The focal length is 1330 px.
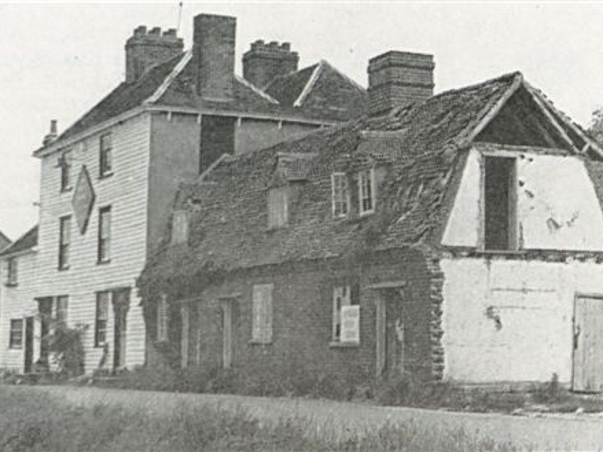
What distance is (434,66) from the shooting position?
29245 mm

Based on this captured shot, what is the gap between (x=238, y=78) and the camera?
35.7m

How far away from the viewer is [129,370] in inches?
1341

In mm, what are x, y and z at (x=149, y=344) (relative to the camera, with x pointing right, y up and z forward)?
(-3875, -3002, 33694)

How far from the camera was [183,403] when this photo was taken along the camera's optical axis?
18.2 metres

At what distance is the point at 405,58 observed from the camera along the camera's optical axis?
2847 centimetres

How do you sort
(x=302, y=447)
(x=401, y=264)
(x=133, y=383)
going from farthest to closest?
(x=133, y=383) → (x=401, y=264) → (x=302, y=447)

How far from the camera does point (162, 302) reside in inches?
1318

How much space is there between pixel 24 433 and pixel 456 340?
8.50m

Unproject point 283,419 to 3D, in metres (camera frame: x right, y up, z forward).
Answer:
(-0.23, -2.48, 16.95)

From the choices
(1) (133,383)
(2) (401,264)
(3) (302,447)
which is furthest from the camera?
(1) (133,383)

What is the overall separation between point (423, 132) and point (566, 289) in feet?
13.4

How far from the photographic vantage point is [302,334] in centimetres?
2655

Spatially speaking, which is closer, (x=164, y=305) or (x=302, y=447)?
(x=302, y=447)

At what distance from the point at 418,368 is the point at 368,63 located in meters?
8.36

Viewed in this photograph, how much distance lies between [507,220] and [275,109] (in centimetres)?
1172

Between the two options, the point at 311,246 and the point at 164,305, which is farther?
the point at 164,305

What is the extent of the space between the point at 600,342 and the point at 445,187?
160 inches

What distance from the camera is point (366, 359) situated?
24.5 metres

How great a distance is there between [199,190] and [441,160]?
10.4m

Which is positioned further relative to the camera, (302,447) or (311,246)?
(311,246)

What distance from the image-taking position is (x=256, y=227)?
29455 mm

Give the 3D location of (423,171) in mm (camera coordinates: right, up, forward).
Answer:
(2257, 1014, 24465)
